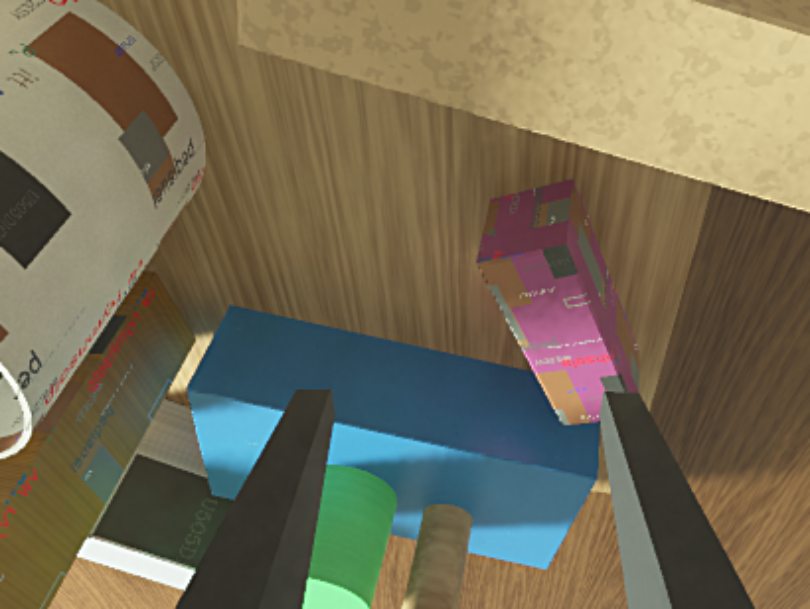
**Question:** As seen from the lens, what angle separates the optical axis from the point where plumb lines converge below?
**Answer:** 48°.

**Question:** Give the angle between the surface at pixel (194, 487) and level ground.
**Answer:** 90°.

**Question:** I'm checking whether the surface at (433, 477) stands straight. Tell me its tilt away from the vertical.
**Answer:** 90°.

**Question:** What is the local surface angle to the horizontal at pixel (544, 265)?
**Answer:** 0°.

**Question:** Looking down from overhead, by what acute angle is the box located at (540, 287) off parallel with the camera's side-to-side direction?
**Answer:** 63°.

